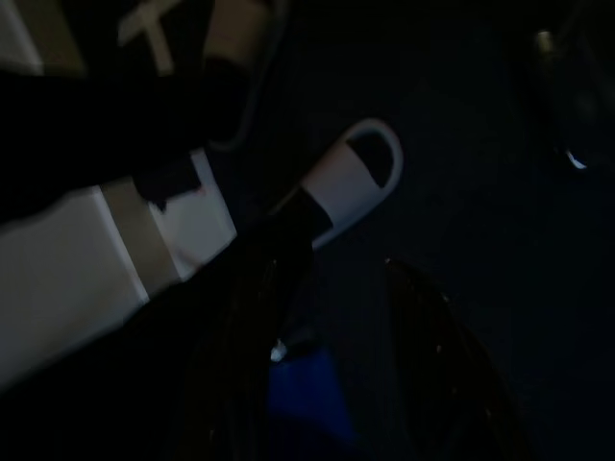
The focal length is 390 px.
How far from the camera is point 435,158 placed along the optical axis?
0.459 meters

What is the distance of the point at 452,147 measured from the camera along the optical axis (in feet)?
1.465

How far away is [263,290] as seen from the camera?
90 millimetres

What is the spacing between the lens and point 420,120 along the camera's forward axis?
17.92 inches

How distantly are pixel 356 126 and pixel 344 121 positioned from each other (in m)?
0.022

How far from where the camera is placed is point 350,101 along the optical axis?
484 millimetres

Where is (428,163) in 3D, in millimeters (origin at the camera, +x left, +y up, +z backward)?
(-143, 81, -464)

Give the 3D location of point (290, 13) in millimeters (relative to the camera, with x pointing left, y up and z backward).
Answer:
(22, 265, -469)

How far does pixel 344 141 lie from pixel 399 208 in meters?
0.109

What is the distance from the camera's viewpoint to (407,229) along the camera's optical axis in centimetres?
49.3

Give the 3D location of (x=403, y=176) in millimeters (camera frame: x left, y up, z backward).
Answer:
(-117, 68, -481)

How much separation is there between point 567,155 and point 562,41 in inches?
4.20

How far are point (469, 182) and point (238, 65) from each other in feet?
1.011

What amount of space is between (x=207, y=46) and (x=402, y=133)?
0.259m

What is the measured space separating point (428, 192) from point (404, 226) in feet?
0.171

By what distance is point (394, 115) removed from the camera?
0.467 m

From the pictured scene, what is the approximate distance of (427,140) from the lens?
45.8 centimetres

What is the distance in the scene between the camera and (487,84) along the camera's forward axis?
40.3 centimetres
